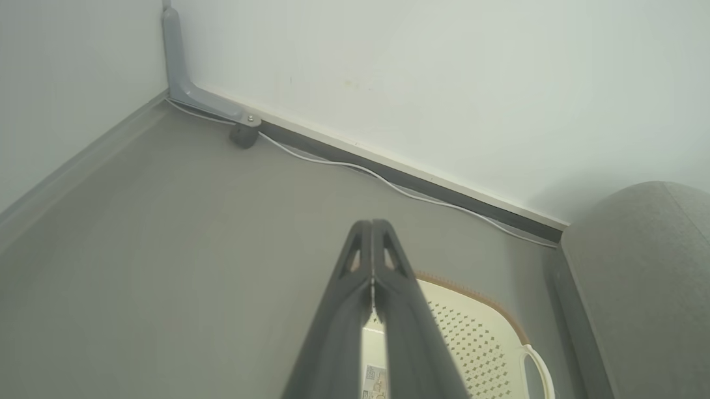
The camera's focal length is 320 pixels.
<question>Is the basket at (475, 348) nearer than 20 centimetres to the camera or not?</question>
<answer>no</answer>
<question>Not the pixel distance, the real one: how far is the spot at pixel (176, 340) from the basket at (475, 348) (cm)?</question>
<answer>46.1 centimetres</answer>
<question>How far back from the lens is the spot at pixel (283, 343) (cm)?</question>
<answer>50.4 centimetres</answer>
<question>Depth estimate for the spot at pixel (585, 94), please. Report lengths in cm.</question>
<answer>59.9 centimetres</answer>
